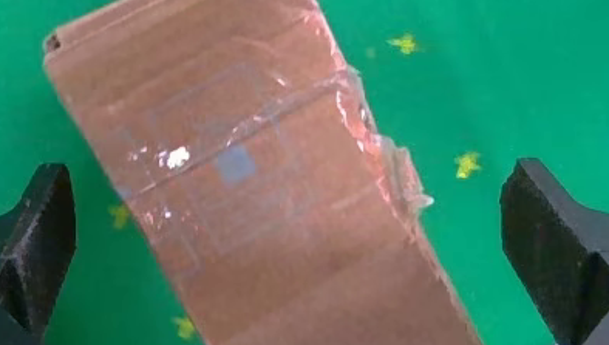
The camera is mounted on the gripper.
**Question:** From the camera's point of view, is point 501,11 more than 90 centimeters away? Return a boolean.
**Answer:** false

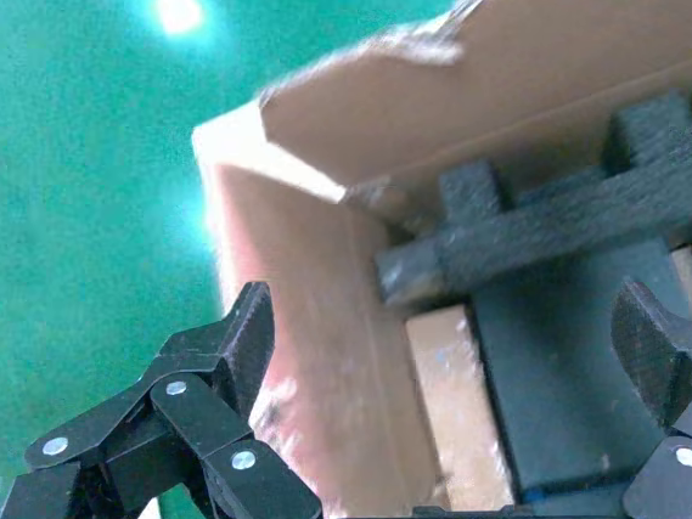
**Question:** From the camera's point of view, is point 145,135 more than 70 centimeters away? Return a boolean.
**Answer:** false

